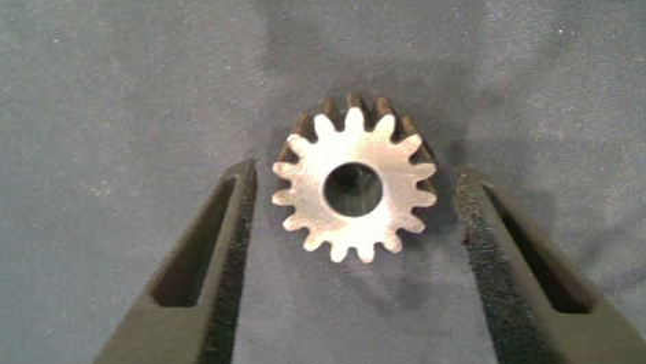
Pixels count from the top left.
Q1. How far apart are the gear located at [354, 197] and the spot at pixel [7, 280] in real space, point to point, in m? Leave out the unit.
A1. 0.131

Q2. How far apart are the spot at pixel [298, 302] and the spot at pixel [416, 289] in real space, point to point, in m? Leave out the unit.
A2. 0.041

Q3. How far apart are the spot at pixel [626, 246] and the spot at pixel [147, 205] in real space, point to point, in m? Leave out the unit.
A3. 0.156

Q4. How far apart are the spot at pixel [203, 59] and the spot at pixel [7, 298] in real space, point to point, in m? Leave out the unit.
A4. 0.118

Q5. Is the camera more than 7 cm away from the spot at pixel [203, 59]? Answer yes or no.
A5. yes

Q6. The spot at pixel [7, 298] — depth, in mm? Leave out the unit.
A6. 161

